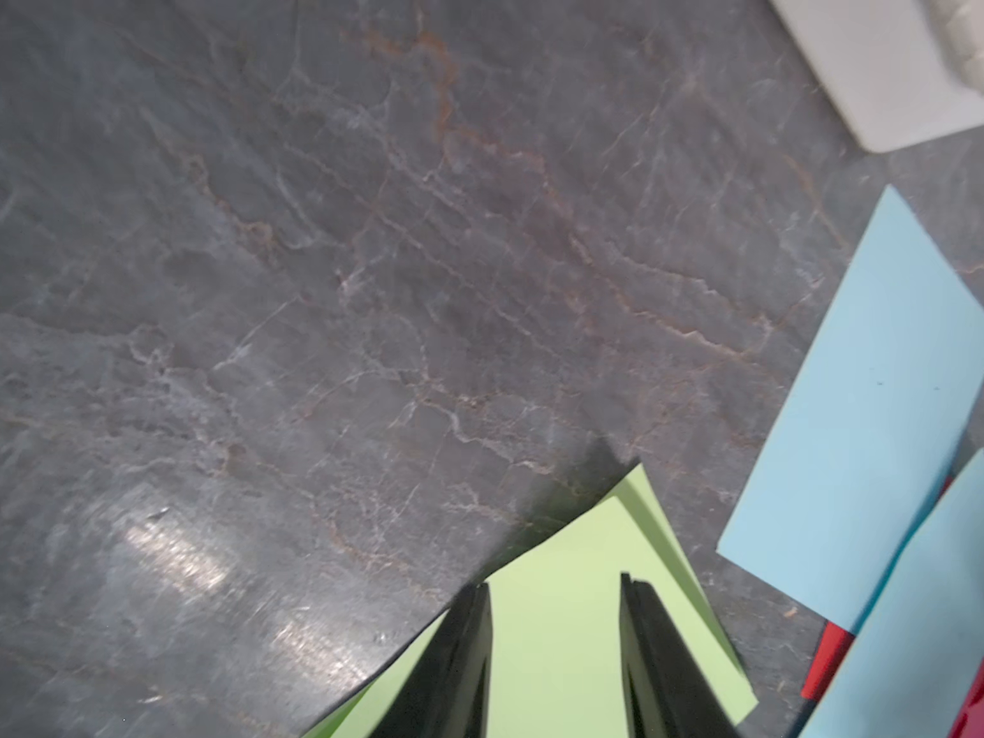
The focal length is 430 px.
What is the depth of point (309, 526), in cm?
14.5
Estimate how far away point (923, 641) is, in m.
0.27
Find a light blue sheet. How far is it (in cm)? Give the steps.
Position in the image: (863, 439)
Edge pixels: (791, 596), (948, 263)
Apparent size = √((948 - 791)² + (596 - 263)²) = 368 px
Actual size ≈ 20.8 cm
Distance = focal length · actual size / apparent size = 430 · 20.8 / 368 = 24.3 cm
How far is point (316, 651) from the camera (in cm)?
14.9
